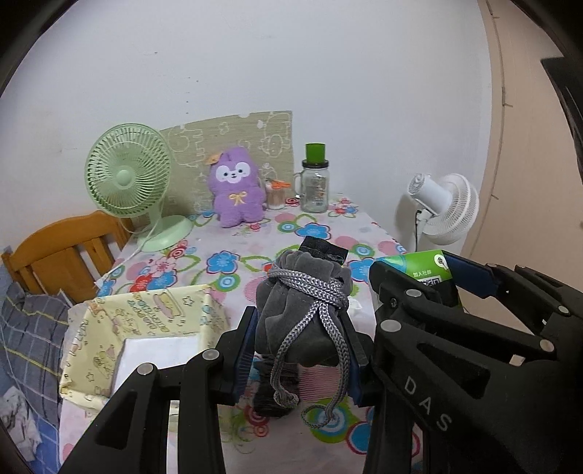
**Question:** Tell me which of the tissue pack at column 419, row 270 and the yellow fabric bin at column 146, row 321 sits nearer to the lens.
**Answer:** the tissue pack

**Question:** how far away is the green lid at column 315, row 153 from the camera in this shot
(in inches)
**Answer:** It's about 20.8in away.

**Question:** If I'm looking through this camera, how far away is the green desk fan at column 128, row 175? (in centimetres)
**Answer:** Roughly 34.2cm.

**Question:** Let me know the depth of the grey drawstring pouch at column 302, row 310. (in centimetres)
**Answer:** Somewhere near 9.5cm.

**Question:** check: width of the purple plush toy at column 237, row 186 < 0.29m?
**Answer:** Yes

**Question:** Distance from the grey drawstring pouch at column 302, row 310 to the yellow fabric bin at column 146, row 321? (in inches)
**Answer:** Best guess: 10.7in.

